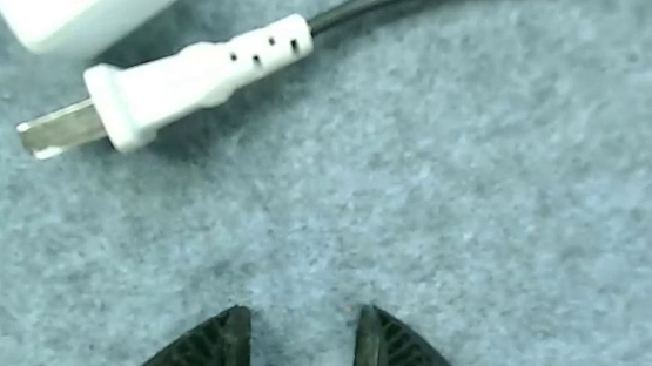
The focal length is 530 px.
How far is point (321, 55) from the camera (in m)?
0.104
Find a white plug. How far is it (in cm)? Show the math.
Pixel: (133, 101)
Endpoints: (20, 132), (295, 61)
Span in the image = √((295 − 20)² + (132 − 61)²) = 284 px
Real span ≈ 4.9 cm
Distance = focal length × real span ÷ span in the image = 530 × 4.9 ÷ 284 = 9.1 cm
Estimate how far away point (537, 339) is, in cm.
12.3
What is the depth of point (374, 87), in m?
0.106
